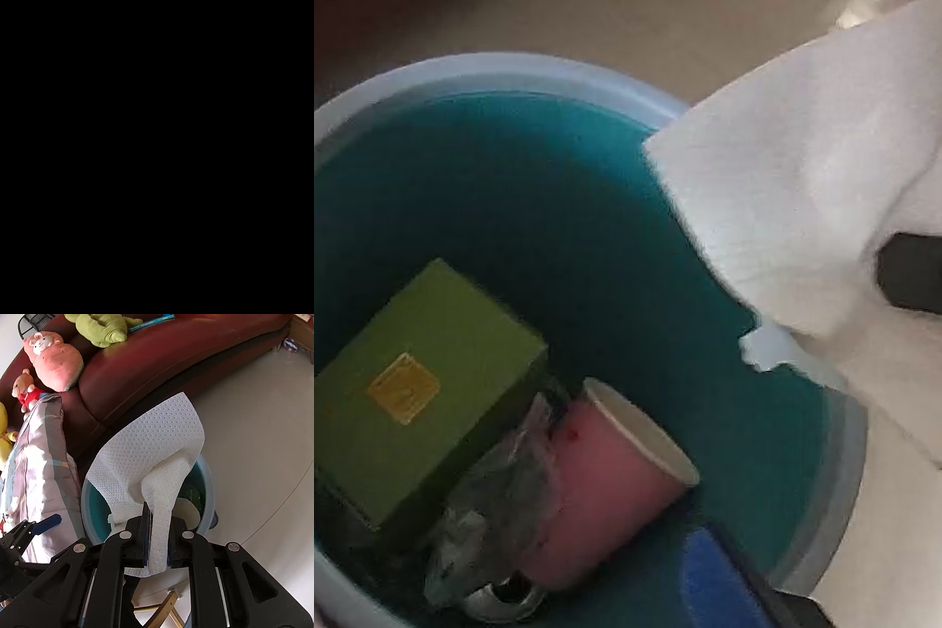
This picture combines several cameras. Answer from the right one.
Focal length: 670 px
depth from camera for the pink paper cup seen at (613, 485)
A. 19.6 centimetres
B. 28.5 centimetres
B.
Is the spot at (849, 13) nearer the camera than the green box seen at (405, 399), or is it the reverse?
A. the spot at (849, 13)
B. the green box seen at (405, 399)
B.
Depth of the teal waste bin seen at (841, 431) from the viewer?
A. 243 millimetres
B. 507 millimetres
A.
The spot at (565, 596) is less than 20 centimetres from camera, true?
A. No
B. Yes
A.
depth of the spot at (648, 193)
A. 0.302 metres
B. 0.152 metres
A.
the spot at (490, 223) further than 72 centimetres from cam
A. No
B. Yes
A.
